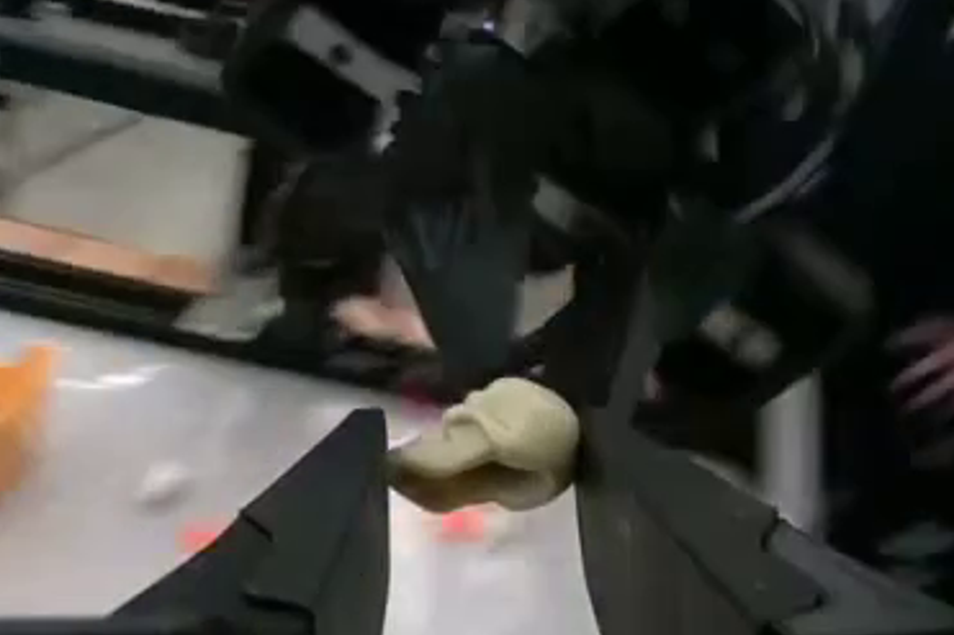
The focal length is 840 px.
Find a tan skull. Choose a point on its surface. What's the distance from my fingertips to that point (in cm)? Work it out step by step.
Where the fingertips would meet: at (485, 449), depth ≈ 11.0 cm
Tan skull: at (495, 446), depth ≈ 10.0 cm
Forward = object depth - fingertip depth = 10.0 - 11.0 = -1.0 cm
Right of the fingertips ≈ 0.0 cm
Down from the fingertips ≈ -0.2 cm
Straight-line distance = sqrt(forward^2 + right^2 + down^2) = sqrt((-1.0)^2 + 0.0^2 + (-0.2)^2) = 1.0 cm
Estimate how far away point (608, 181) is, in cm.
22.2
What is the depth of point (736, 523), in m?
0.074
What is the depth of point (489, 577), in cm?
47.3
